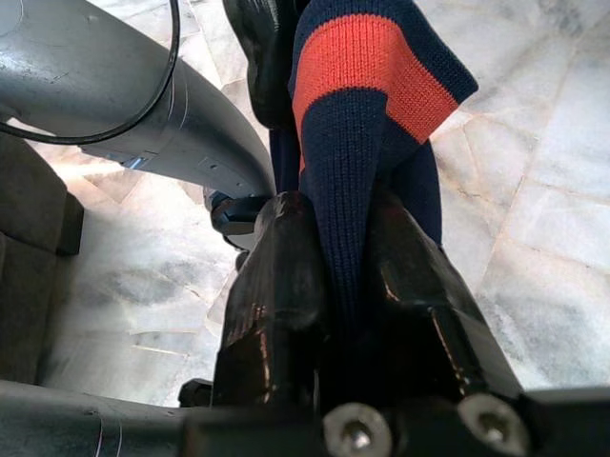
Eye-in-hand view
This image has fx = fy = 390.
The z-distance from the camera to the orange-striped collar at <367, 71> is 6.9 centimeters.
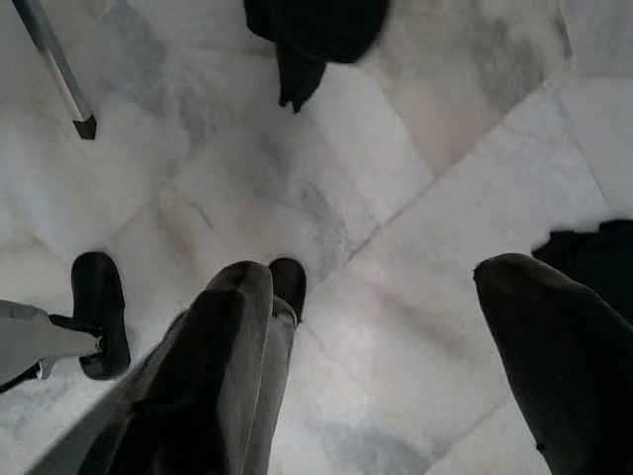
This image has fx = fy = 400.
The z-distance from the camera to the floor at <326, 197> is 59.9 centimeters.
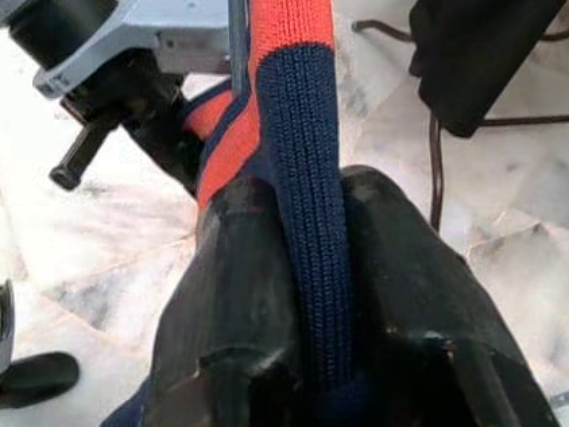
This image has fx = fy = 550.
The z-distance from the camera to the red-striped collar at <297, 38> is 7.1 centimeters.
